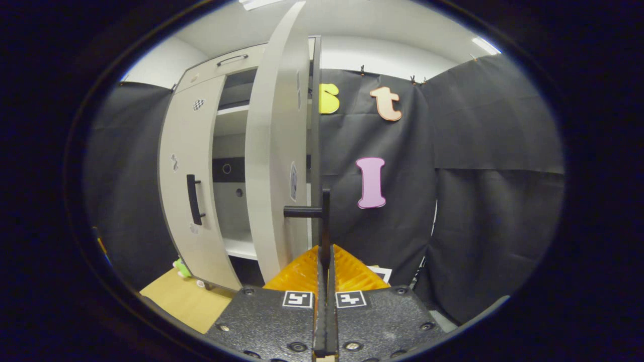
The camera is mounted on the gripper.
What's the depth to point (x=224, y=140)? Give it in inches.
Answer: 25.9 in
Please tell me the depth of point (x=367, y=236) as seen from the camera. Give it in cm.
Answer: 91.6 cm
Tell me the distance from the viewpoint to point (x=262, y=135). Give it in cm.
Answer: 8.1 cm
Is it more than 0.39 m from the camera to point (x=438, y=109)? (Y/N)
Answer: Y
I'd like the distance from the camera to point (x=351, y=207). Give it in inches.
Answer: 35.4 in
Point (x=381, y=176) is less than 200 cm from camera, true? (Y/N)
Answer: Y
